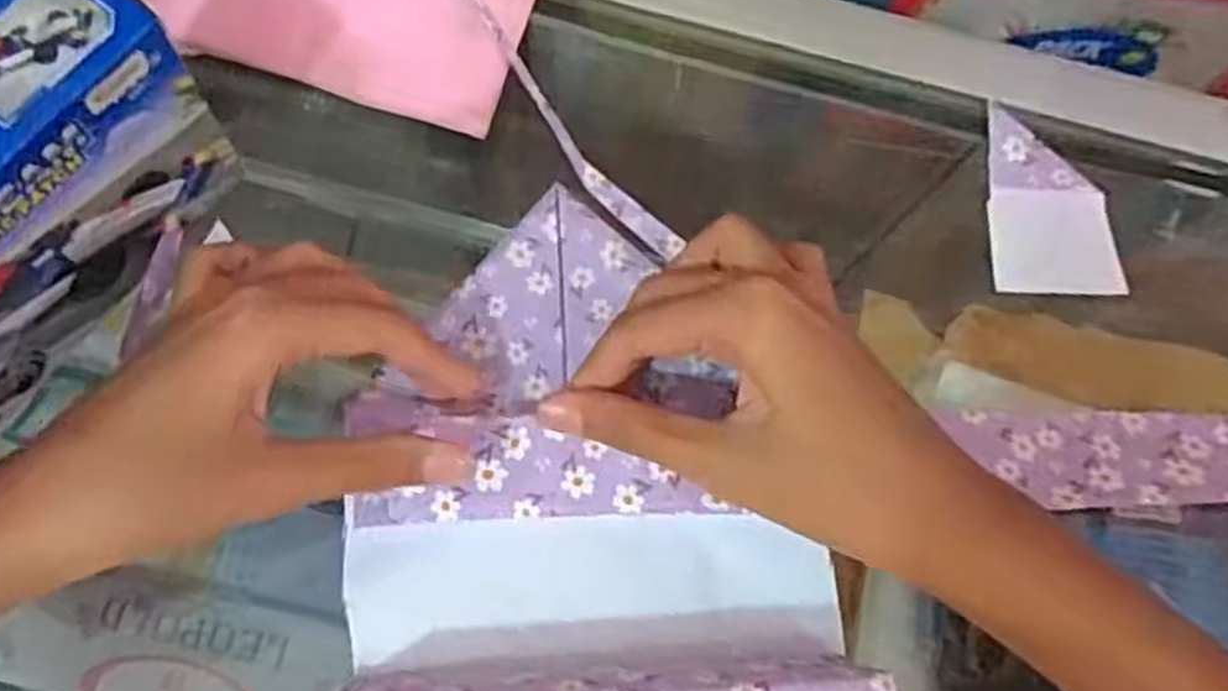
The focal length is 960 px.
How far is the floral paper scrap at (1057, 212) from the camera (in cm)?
33.9
